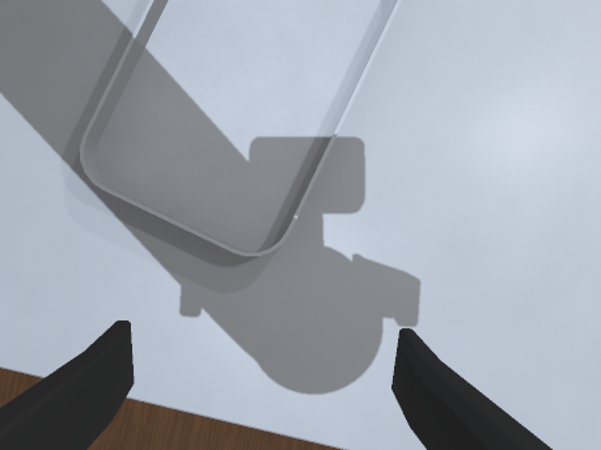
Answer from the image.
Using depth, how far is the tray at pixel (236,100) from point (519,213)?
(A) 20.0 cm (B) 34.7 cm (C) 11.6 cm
(A)
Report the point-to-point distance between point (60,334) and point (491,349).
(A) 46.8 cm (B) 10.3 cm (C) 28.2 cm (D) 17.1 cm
(C)
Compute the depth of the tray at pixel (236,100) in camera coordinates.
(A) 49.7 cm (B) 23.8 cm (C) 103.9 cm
(B)
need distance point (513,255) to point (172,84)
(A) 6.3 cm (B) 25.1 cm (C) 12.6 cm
(B)
